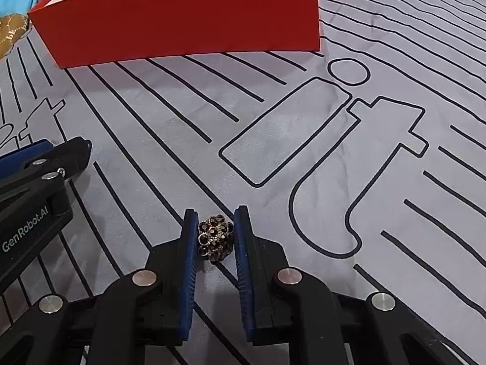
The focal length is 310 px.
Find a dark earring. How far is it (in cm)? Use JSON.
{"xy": [215, 238], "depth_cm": 11.7}
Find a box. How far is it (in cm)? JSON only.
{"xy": [196, 15], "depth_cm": 18.3}
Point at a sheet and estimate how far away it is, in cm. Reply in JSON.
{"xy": [413, 158], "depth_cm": 12.4}
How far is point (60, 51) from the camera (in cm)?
23.4
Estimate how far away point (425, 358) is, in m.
0.042
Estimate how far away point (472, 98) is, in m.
0.132
